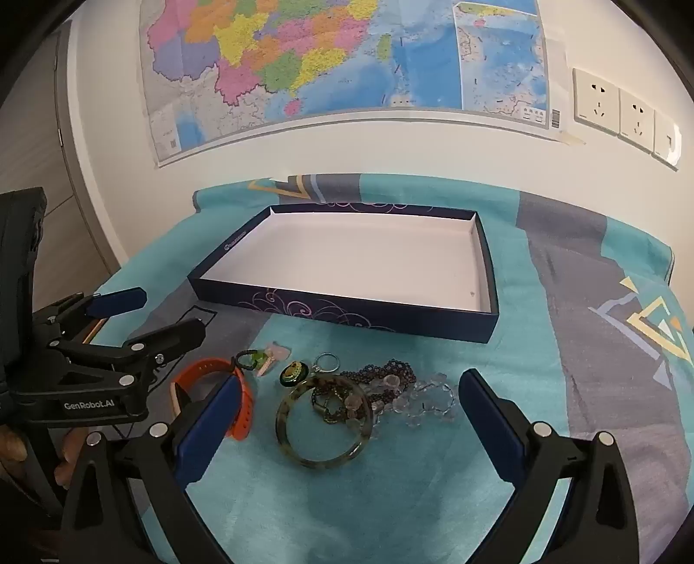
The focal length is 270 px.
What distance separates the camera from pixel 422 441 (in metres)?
0.14

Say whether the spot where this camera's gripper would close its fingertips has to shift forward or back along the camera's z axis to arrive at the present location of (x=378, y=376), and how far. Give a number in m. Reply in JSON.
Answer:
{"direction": "forward", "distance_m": 0.046}

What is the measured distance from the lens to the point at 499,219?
1.123ft

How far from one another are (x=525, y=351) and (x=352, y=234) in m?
0.24

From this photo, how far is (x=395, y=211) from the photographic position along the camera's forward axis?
328 millimetres

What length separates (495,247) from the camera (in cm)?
28.1

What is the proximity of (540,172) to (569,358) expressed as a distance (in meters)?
0.29

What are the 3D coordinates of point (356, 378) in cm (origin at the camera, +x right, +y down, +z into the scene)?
(0.6, 5.4, 17.7)

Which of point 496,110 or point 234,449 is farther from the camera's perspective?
point 496,110

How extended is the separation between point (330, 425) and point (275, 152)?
1.552 feet

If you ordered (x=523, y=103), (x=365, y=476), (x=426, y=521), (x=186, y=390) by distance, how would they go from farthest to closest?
1. (x=523, y=103)
2. (x=186, y=390)
3. (x=365, y=476)
4. (x=426, y=521)

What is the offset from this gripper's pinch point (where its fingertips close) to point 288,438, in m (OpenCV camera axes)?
(-0.039, 0.052, 0.020)

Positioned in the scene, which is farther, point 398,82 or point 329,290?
point 398,82

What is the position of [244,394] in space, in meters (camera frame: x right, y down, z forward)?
(-0.069, 0.063, 0.160)

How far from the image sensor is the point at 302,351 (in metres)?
0.20

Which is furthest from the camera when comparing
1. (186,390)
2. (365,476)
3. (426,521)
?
(186,390)

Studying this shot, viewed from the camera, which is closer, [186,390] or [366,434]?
[366,434]

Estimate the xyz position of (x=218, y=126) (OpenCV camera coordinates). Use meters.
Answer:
(-0.276, -0.370, 0.427)

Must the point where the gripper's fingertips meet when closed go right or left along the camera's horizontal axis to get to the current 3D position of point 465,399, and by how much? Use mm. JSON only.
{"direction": "right", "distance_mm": 49}

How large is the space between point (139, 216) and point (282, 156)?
2.475 ft

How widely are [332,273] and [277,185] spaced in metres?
0.29

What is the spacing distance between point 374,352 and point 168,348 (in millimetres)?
140

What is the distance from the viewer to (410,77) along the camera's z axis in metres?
0.28

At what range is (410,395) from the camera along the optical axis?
16.2 cm

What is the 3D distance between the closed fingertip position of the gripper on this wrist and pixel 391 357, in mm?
67

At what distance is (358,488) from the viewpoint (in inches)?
4.77

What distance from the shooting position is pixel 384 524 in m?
0.10
